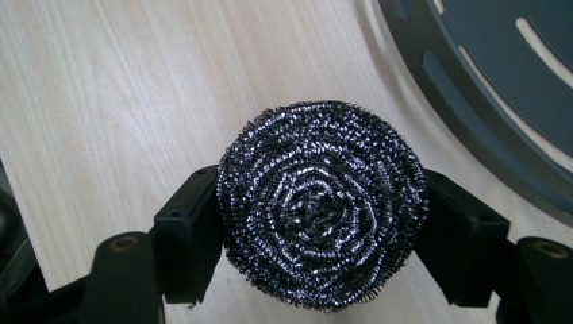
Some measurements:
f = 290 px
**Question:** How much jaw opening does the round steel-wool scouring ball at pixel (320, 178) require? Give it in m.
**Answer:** Looks like 0.056 m.

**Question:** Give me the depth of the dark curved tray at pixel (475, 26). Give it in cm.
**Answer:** Around 16.8 cm.

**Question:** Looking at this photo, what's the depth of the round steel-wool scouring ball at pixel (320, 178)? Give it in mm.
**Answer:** Maybe 73 mm.

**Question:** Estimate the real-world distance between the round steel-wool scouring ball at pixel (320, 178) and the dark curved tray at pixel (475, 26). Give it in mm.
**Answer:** Just about 161 mm.

